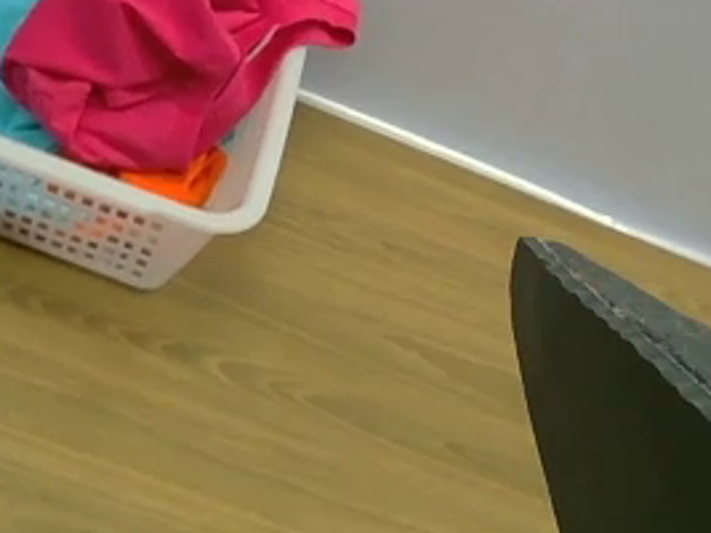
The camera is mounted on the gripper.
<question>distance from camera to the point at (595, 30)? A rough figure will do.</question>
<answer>0.84 meters</answer>
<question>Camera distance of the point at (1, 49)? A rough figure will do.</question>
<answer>0.65 meters</answer>
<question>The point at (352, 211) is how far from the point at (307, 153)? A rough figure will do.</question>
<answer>0.07 meters</answer>
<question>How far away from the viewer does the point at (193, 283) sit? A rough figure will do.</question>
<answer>0.67 meters</answer>
